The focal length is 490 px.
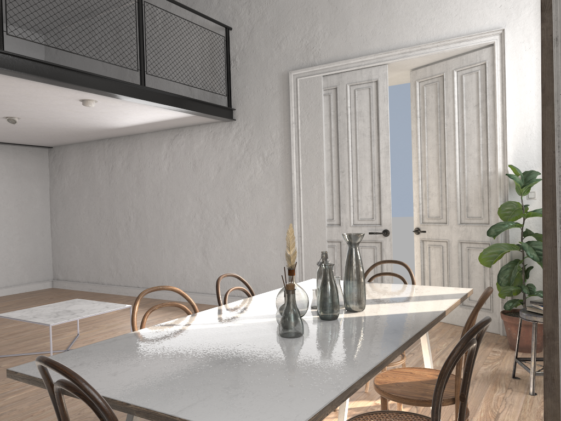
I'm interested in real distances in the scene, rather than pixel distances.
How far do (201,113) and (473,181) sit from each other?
3154 mm

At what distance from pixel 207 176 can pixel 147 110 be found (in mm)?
1341

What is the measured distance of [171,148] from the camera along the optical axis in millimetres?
6967

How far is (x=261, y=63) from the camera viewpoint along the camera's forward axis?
6.10 m

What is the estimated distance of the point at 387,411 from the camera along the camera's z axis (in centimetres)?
200

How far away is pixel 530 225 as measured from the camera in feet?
14.9

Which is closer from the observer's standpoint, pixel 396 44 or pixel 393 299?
pixel 393 299

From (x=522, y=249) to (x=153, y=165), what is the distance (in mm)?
5111

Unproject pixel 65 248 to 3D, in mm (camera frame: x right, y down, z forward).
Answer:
(-3705, 574, 8371)

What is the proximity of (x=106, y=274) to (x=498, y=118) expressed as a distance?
6.13 meters

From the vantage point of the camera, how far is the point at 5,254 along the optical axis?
7.90m

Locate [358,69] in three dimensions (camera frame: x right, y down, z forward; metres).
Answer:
(0.87, -1.63, 5.46)

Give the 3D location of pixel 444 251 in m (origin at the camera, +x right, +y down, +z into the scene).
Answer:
(1.77, 0.40, 5.25)

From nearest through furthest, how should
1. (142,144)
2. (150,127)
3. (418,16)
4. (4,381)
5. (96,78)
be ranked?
(4,381) < (96,78) < (418,16) < (150,127) < (142,144)

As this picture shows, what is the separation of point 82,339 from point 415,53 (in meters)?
4.55

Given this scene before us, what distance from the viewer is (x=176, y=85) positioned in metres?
6.88

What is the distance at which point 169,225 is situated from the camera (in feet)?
23.1

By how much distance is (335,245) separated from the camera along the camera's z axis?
18.6ft

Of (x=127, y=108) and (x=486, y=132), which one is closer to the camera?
(x=486, y=132)

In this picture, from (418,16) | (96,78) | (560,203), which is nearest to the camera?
(560,203)

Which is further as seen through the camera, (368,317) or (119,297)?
(119,297)

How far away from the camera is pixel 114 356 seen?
69.6 inches

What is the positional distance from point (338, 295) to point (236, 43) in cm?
471
